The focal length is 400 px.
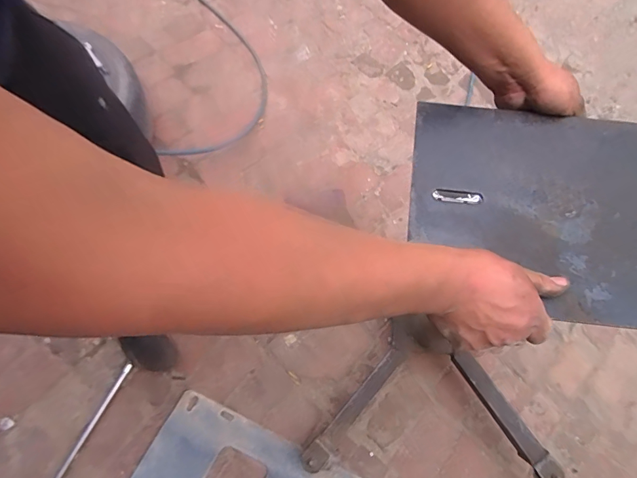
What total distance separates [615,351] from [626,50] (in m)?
1.571

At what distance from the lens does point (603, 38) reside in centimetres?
191.2

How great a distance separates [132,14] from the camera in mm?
1683

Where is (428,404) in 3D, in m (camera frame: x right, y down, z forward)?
(0.325, 0.481, 1.149)

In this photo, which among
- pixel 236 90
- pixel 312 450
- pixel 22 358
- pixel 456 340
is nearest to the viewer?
pixel 456 340

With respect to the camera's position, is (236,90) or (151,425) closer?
(151,425)

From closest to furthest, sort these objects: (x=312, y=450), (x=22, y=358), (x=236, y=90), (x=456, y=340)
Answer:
1. (x=456, y=340)
2. (x=312, y=450)
3. (x=22, y=358)
4. (x=236, y=90)

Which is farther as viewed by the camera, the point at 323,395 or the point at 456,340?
the point at 323,395

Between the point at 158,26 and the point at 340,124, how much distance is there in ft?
2.730

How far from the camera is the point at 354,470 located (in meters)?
1.055

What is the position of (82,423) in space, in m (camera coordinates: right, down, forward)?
(-0.573, 0.454, 1.075)

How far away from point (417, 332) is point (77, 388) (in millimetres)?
871

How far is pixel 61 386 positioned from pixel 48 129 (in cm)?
112.1

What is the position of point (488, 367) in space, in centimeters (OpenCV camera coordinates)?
(53.4, 40.1, 121.5)

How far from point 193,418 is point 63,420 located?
29.9cm

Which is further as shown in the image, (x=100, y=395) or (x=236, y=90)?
(x=236, y=90)

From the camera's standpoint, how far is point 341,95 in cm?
164.1

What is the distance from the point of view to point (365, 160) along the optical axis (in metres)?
1.494

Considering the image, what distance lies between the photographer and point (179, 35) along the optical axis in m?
1.683

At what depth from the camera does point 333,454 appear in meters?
1.012

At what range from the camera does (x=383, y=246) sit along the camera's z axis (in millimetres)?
292

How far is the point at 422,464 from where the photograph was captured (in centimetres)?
107.3

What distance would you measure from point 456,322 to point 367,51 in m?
1.658
